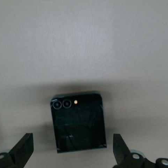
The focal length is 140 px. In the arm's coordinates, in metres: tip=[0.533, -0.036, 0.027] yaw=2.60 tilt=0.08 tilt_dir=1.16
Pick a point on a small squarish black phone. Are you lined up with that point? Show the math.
Small squarish black phone: at (77, 122)
Where the gripper would land: (74, 129)
Error right in the image: about 0.005 m
Error up in the image: about 0.010 m
Image right, in the arm's axes = (cos(yaw), sin(yaw)) = (cos(2.60), sin(2.60)) = (-0.857, 0.516)
Image up, in the arm's axes = (-sin(yaw), cos(yaw)) = (-0.516, -0.857)
Move = error right * image right + error up * image up = 0.005 * (-0.857, 0.516) + 0.010 * (-0.516, -0.857) = (-0.009, -0.006) m
Target = tip + move = (0.533, -0.036) + (-0.009, -0.006) = (0.524, -0.042) m
Length of the move = sqrt((-0.009)^2 + (-0.006)^2) = 0.011 m
Lined up (within 0.02 m)? 0.011 < 0.02, so yes
